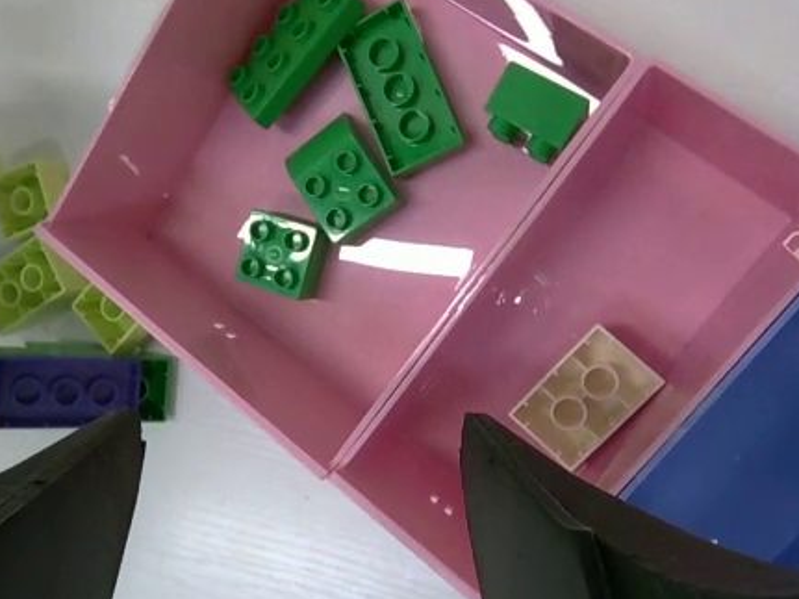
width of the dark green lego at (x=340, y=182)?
around 1.2 inches
